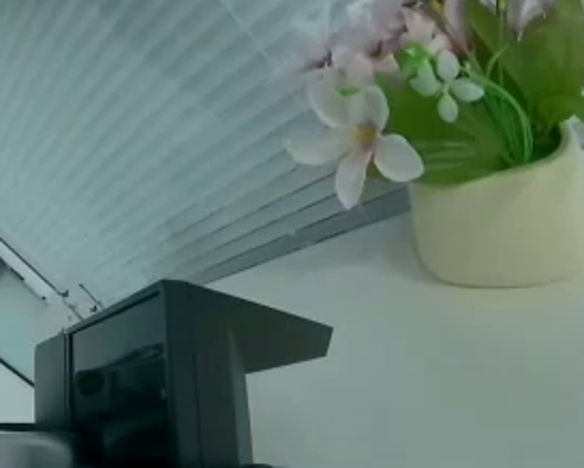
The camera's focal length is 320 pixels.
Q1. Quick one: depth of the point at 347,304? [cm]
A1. 28.1

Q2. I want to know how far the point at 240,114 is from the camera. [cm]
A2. 33.0

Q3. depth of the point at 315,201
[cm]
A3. 37.7

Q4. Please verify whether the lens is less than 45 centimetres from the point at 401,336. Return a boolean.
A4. True

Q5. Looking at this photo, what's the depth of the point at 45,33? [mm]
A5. 272

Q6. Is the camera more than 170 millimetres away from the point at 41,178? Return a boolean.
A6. True

